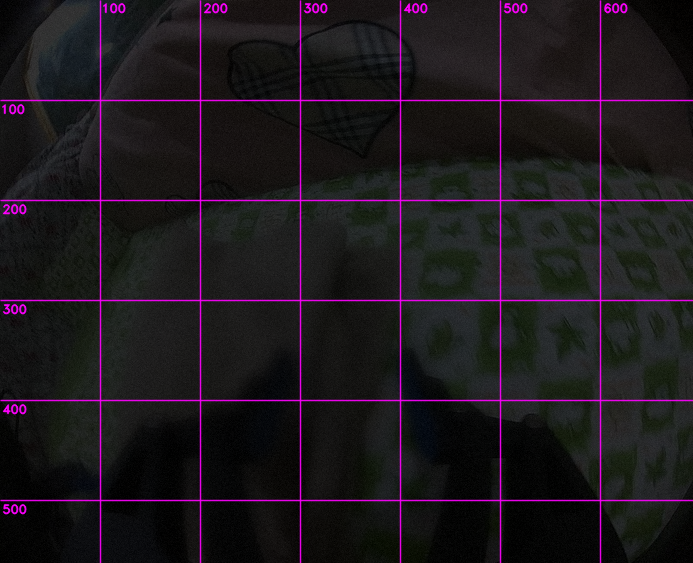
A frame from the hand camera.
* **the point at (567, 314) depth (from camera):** 0.117 meters
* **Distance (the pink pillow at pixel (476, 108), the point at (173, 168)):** 0.413 meters
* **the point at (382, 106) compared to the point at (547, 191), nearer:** The point at (547, 191)
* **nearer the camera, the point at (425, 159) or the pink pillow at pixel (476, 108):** The pink pillow at pixel (476, 108)
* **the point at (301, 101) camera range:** 0.232 meters
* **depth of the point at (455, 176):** 0.223 meters
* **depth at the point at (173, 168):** 0.322 meters
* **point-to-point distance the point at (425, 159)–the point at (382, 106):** 0.072 meters
